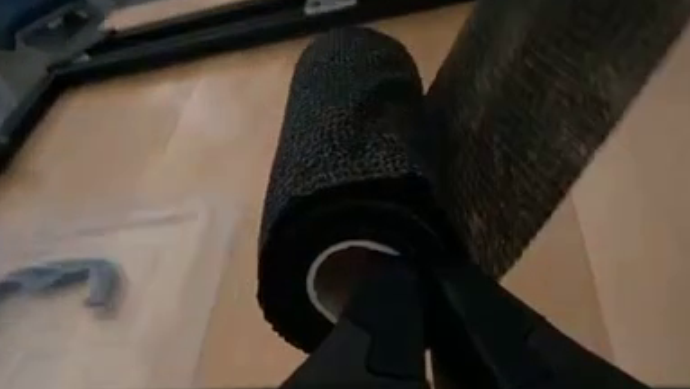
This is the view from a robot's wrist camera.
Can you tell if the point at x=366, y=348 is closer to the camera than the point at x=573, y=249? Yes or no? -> yes
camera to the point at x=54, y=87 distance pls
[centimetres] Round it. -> 63 cm.
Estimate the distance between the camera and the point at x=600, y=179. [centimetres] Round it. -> Somewhere near 33 cm.
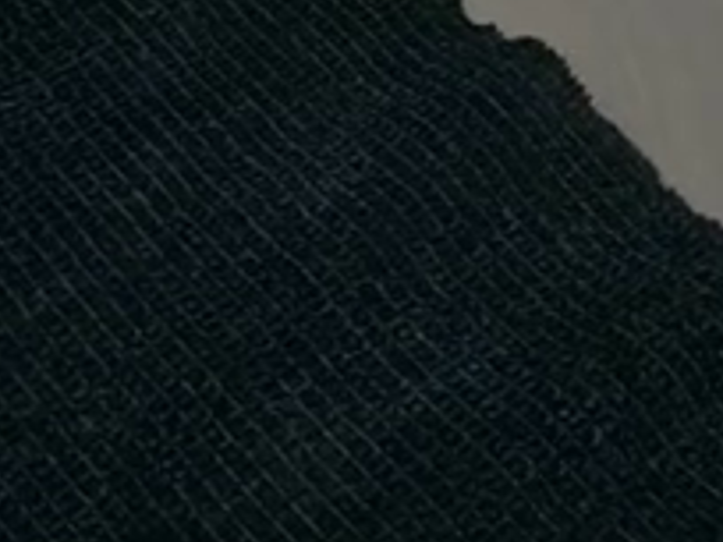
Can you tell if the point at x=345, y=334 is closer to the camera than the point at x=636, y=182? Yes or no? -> yes
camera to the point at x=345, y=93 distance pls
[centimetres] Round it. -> 15 cm.
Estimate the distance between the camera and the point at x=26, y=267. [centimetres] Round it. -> Somewhere near 12 cm.
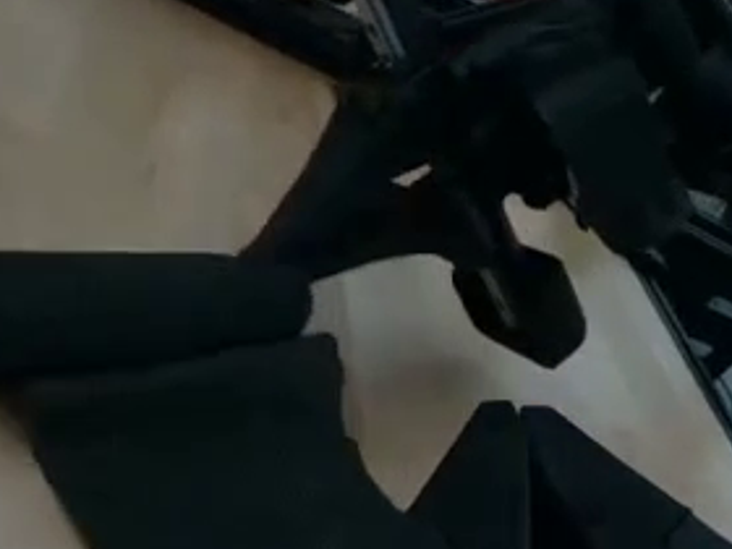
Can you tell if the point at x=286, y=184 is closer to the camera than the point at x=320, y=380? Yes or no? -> no
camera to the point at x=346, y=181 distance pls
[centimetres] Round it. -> 30 cm.
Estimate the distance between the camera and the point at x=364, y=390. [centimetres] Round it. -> Somewhere near 33 cm.
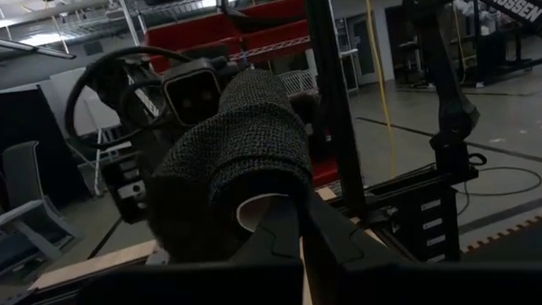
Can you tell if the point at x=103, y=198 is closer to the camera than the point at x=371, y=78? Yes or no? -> yes
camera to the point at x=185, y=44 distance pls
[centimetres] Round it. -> 190 cm.
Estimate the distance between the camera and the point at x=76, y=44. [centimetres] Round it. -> Somewhere near 484 cm.
